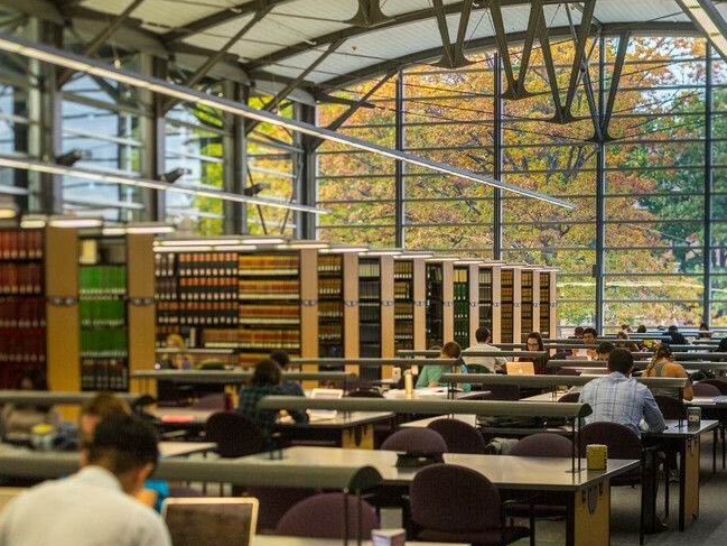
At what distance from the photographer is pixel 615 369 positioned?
7.63 m

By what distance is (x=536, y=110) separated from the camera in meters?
22.5

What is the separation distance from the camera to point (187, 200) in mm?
20657

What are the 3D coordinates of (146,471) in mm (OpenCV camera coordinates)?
(-586, 535, 3018)

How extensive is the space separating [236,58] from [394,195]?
5.20m

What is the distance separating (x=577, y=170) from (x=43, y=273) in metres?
15.6

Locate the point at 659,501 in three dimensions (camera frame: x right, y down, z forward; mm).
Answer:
(2342, 1810, 8702)

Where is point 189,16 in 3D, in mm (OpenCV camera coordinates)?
(-3011, -4454, 19477)

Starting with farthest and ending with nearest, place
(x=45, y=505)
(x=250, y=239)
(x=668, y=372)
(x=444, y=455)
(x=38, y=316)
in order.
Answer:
(x=250, y=239) > (x=38, y=316) > (x=668, y=372) > (x=444, y=455) > (x=45, y=505)

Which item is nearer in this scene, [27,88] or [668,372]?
[668,372]

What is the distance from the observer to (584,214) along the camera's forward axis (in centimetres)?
2490

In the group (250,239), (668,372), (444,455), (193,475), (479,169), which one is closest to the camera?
(193,475)

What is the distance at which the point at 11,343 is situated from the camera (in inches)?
455

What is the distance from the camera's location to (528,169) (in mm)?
24309

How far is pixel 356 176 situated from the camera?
26035 mm

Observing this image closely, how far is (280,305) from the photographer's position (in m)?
14.9

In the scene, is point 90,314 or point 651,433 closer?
point 651,433

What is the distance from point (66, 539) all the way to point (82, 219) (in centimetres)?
990

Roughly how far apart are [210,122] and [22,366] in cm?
1150

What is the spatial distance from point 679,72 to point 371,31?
693 centimetres

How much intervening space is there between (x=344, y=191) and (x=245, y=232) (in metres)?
4.43

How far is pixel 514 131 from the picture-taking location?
2442 centimetres

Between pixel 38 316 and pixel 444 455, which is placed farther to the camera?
pixel 38 316
